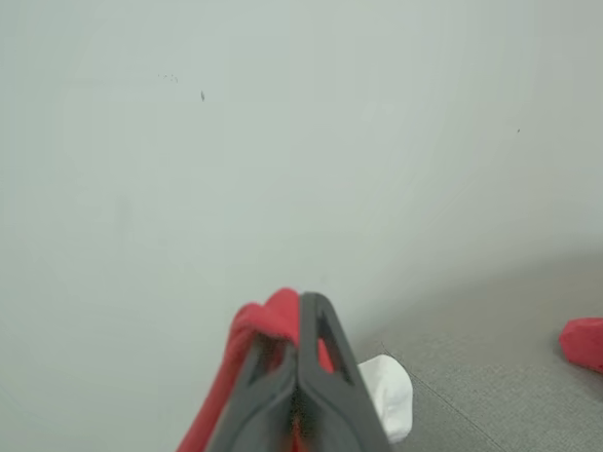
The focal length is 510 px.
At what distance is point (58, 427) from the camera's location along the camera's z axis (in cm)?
51.7

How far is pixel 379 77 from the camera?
24.26 inches

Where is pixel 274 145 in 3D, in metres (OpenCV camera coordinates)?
(-0.030, -0.088, 0.561)

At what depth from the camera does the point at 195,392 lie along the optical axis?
2.028 feet

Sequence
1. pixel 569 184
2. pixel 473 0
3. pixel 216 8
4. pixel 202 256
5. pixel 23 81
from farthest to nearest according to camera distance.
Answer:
pixel 569 184, pixel 473 0, pixel 202 256, pixel 216 8, pixel 23 81

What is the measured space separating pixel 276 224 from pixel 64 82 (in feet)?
0.91

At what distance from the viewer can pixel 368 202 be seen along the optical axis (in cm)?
68.0

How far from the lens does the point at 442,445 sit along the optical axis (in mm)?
505

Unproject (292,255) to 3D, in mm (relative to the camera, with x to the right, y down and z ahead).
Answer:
(-12, 37, 634)

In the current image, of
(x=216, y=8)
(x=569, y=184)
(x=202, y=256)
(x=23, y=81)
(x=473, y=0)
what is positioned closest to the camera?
(x=23, y=81)

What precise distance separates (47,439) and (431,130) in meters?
0.61

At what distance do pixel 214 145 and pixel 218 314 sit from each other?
8.03 inches

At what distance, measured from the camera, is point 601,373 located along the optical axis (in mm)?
533

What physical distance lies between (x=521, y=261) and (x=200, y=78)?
2.465ft

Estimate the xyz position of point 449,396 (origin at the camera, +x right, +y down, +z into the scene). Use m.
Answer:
(0.157, 0.181, 0.527)

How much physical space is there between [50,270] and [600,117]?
96.6 centimetres

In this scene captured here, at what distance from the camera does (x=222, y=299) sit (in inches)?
23.21

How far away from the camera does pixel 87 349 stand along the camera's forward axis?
50.7cm

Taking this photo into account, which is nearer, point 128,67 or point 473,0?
point 128,67

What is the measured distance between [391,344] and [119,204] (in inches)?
13.74

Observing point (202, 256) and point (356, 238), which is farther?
point (356, 238)

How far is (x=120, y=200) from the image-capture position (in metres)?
0.47
